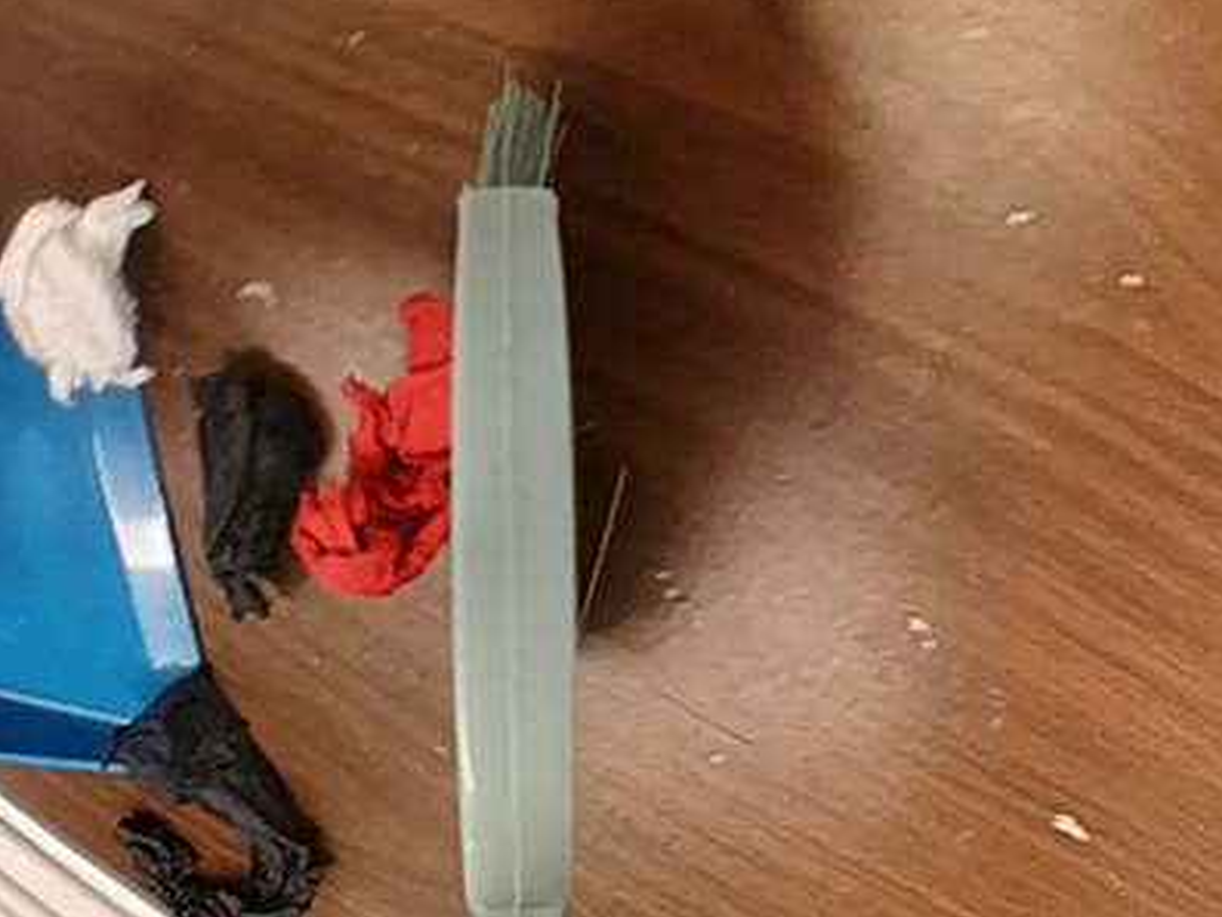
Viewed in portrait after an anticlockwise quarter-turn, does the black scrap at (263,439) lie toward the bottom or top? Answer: Bottom
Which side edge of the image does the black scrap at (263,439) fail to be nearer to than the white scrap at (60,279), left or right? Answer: Left
